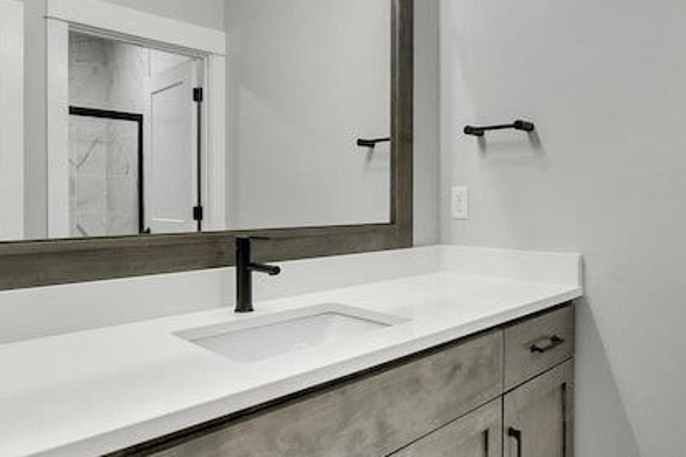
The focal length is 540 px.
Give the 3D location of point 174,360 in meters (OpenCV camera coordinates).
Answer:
(-0.28, 0.22, 0.94)

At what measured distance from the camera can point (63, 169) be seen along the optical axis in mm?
1149

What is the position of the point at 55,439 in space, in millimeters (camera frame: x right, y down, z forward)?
(-317, 234, 639)

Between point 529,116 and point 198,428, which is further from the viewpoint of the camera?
point 529,116

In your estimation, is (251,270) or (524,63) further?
(524,63)

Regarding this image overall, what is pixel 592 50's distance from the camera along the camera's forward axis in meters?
1.52

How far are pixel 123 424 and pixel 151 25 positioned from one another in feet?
3.03

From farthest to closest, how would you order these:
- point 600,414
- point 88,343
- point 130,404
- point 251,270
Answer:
point 600,414
point 251,270
point 88,343
point 130,404

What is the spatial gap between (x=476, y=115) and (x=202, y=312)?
1107 millimetres

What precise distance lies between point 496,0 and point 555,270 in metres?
0.91

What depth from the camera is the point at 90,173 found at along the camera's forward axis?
1.18 metres

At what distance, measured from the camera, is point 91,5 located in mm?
1174

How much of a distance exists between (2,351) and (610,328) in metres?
1.47

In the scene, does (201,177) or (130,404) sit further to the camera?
(201,177)

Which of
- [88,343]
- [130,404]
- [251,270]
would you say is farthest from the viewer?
[251,270]

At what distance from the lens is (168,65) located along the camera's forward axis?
1290 millimetres

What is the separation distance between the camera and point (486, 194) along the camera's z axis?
5.93 feet

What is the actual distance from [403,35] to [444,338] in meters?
1.13

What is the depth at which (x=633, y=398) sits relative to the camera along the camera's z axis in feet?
4.86

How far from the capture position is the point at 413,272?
6.08 ft

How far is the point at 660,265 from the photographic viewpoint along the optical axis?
1.41 metres

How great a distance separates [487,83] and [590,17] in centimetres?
38

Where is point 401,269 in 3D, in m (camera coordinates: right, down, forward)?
(0.20, 0.14, 1.82)
